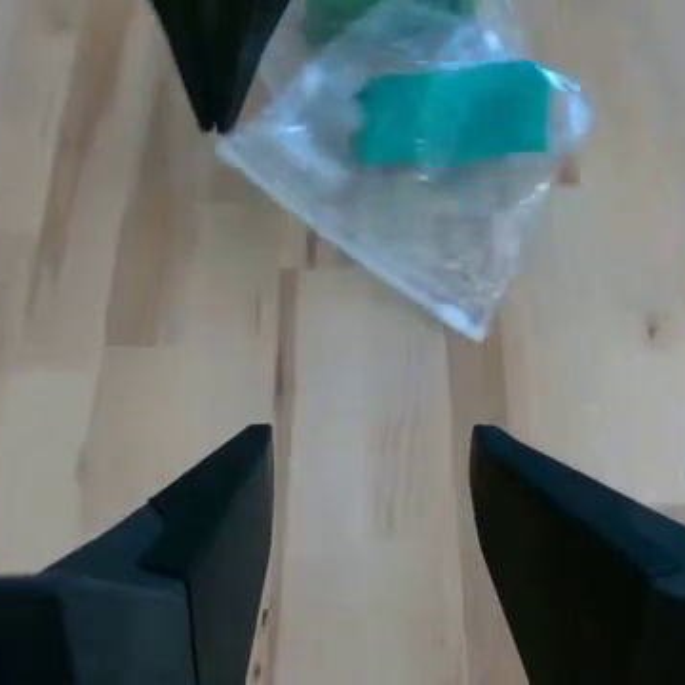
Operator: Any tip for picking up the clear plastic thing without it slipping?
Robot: Pinch a loose fold or edge of the plastic and lift slowly, since it's thin and slippery.
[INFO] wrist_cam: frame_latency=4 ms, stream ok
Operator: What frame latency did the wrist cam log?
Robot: 4 ms
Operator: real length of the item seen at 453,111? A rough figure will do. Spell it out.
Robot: Eleven centimetres.
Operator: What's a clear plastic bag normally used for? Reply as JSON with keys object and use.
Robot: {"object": "clear plastic bag", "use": "holding and protecting small items while keeping them visible"}
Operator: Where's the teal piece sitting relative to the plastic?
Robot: The teal piece appears to be inside the clear plastic bag.
